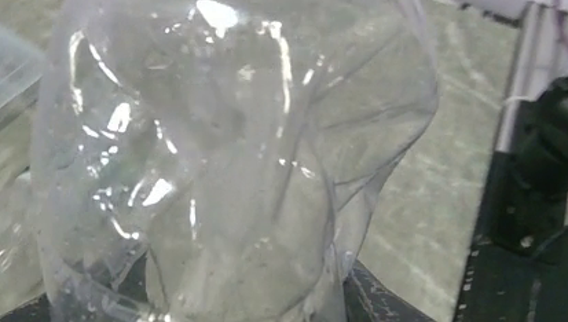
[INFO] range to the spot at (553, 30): 77.8 centimeters
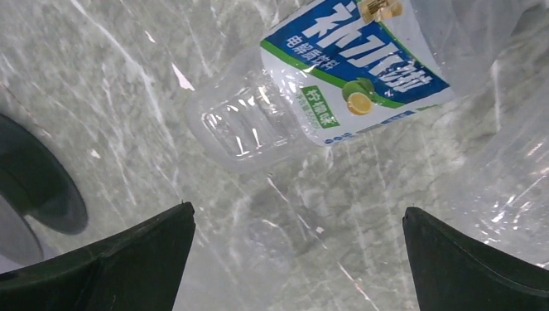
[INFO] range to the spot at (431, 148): 21.7 centimeters
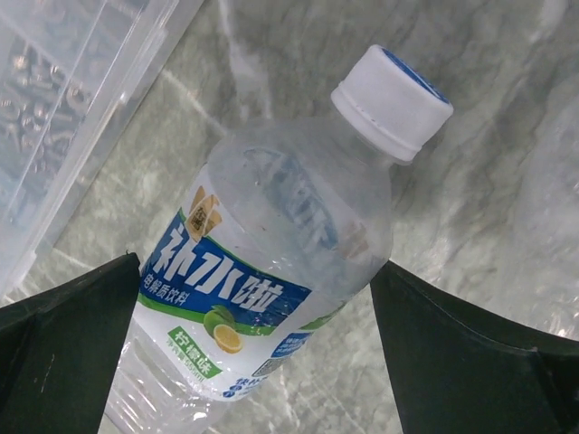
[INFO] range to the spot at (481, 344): 7.2 centimeters
